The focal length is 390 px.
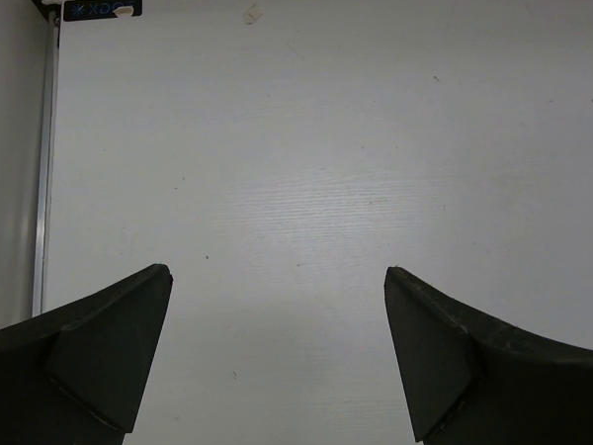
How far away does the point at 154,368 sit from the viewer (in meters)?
0.433

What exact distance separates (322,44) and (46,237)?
1.423 ft

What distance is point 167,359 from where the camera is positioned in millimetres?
435

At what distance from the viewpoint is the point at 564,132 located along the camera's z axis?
500 millimetres

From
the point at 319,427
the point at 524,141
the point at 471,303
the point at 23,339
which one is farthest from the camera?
the point at 524,141

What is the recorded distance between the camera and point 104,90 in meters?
0.513

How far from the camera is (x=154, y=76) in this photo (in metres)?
0.516

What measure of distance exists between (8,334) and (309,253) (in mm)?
390

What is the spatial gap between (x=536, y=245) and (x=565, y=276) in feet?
0.157

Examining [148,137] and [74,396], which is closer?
[74,396]

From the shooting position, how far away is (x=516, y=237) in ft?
1.534

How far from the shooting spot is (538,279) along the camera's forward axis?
1.499 feet

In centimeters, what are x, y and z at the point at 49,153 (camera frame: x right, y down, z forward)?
(-32.2, -9.0, 49.8)

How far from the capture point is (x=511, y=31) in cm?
53.2

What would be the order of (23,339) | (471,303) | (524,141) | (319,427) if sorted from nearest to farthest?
(23,339)
(319,427)
(471,303)
(524,141)

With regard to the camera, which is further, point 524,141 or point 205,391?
point 524,141

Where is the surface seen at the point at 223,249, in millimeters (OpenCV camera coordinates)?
(-87, 33, 463)

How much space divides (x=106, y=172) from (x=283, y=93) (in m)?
0.248

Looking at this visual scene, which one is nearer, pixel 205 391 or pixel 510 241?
pixel 205 391

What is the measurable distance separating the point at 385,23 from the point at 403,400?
18.93 inches

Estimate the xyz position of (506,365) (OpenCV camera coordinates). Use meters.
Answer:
(0.036, 0.024, 0.066)

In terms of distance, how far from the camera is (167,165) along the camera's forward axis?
488mm

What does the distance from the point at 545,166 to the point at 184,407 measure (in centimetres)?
52.0
